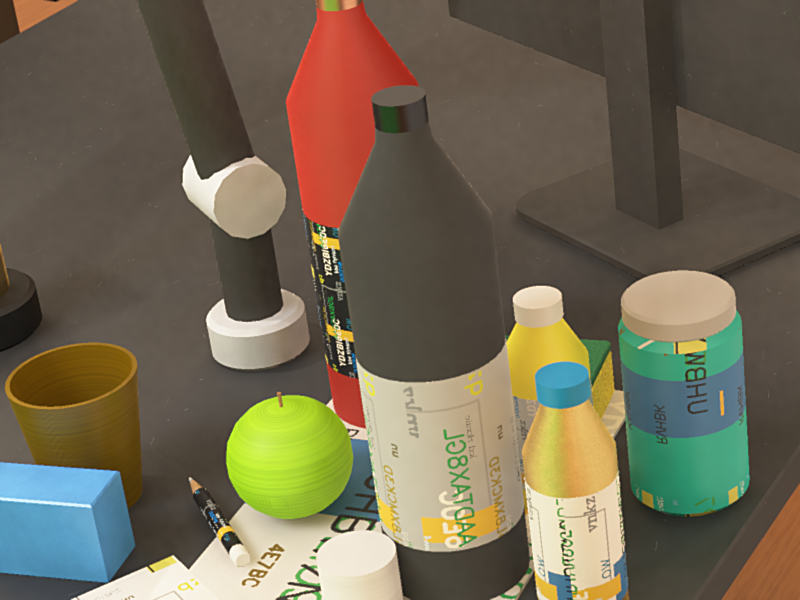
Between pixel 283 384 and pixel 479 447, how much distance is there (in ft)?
1.127

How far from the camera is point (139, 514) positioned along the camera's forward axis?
1.366 metres

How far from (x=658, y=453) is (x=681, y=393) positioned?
1.87 inches

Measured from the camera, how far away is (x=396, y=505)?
1209 mm

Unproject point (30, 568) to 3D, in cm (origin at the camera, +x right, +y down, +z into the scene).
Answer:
(-23.6, 17.1, 131.2)

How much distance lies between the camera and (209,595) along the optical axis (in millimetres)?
1268

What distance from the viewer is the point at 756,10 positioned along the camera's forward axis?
4.844 feet

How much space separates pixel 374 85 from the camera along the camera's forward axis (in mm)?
1317

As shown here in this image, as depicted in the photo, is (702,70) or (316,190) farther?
(702,70)

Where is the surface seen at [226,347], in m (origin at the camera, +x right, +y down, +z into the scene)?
(-0.128, 0.035, 1.518)

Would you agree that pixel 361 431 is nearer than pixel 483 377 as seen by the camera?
No

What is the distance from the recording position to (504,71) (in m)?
2.004

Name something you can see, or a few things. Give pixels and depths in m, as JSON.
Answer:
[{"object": "cup", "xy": [87, 424], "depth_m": 1.322}]

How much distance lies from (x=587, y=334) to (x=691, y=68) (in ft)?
0.738

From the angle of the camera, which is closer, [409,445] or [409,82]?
[409,445]

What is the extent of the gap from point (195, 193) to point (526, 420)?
1.128 ft

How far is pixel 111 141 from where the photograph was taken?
6.445ft

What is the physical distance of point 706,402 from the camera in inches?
48.95
